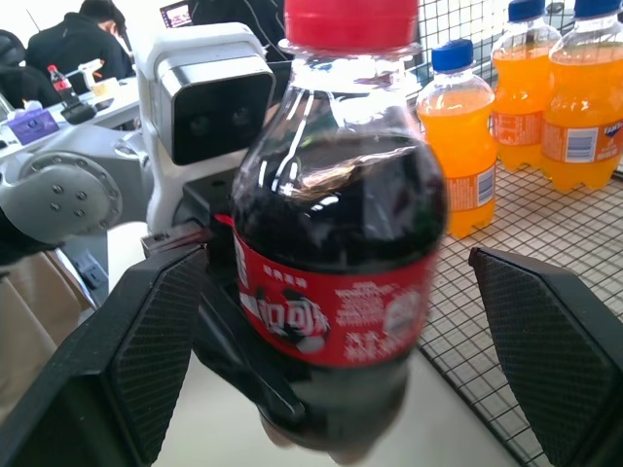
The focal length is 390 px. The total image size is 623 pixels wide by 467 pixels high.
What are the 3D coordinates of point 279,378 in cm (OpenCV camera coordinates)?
(-0.8, 4.5, 11.7)

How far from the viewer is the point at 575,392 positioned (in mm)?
64

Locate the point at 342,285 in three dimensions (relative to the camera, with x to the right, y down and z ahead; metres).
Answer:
(0.009, 0.013, 0.098)

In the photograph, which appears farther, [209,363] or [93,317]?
[209,363]

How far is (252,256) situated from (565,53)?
13.54 inches

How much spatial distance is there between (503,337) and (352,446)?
75 millimetres

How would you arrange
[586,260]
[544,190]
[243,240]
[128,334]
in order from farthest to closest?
1. [544,190]
2. [586,260]
3. [243,240]
4. [128,334]

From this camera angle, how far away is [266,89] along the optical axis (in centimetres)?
14.1

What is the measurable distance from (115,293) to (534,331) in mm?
80

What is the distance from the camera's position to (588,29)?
0.984 feet

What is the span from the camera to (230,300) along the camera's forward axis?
12.7 centimetres

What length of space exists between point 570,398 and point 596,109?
34.3cm

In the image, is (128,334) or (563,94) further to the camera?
(563,94)

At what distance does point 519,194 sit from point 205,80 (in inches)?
14.05

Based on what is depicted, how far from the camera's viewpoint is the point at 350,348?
10.8 centimetres

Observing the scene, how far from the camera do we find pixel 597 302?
0.067m

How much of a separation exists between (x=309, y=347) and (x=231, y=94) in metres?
0.090

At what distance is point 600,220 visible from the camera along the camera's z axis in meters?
0.330

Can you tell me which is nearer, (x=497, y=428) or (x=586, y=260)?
(x=497, y=428)

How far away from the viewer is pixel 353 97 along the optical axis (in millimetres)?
88

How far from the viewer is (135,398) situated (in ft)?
0.202

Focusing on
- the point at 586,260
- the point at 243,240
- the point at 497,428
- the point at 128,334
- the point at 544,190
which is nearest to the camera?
the point at 128,334

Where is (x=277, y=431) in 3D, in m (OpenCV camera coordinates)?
(-0.010, 0.066, 0.127)
